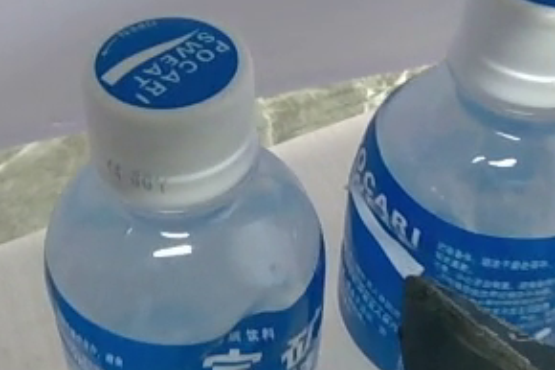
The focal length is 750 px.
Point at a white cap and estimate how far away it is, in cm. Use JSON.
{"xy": [169, 98], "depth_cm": 12.2}
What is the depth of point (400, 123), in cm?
17.2
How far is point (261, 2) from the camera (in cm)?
47.4
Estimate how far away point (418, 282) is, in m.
0.140
